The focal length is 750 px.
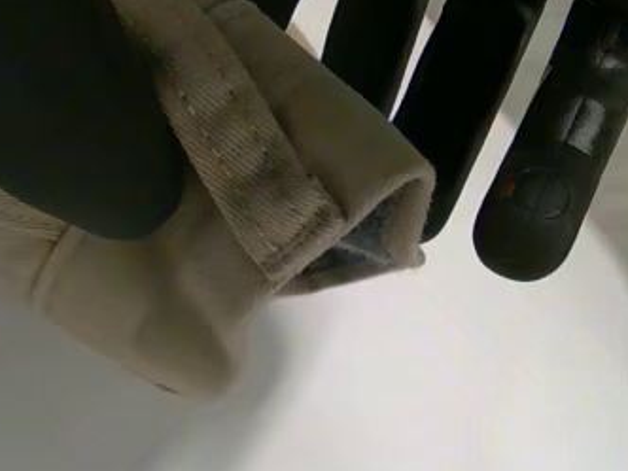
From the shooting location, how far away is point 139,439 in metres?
0.196

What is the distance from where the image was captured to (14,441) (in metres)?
0.172

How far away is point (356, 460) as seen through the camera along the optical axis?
0.863 feet

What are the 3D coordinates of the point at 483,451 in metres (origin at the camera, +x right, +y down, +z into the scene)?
(0.075, 0.096, 0.331)

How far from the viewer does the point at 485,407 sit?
1.138 ft

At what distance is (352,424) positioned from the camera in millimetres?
270

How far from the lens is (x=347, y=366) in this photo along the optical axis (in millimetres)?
282

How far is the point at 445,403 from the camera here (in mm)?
323

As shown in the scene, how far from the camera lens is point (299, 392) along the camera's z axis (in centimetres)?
25.6

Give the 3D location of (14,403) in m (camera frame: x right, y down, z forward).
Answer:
(-0.072, 0.041, 0.176)

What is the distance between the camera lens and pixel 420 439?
0.978 ft
